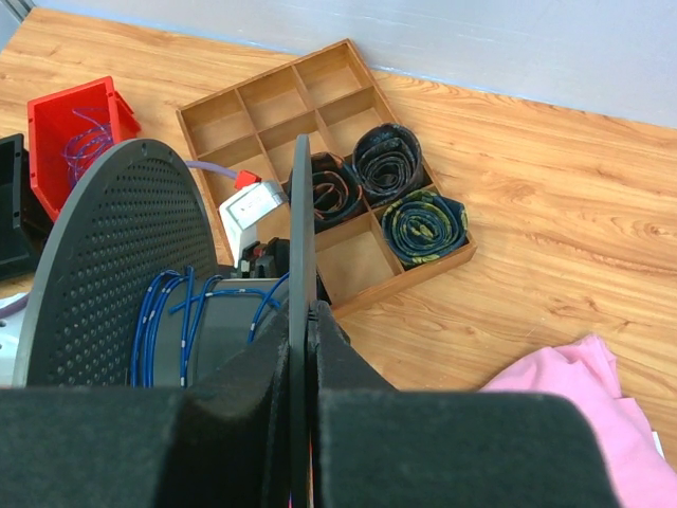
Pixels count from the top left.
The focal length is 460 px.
[INFO] lens-to-spot at (577, 149) distance: 0.593 metres
[INFO] the spot at (169, 286) vs the spot at (578, 118) closest: the spot at (169, 286)
[INFO] camera distance difference the spot at (334, 260) vs the spot at (156, 339): 0.406 metres
[INFO] depth at the spot at (574, 39): 0.527 metres
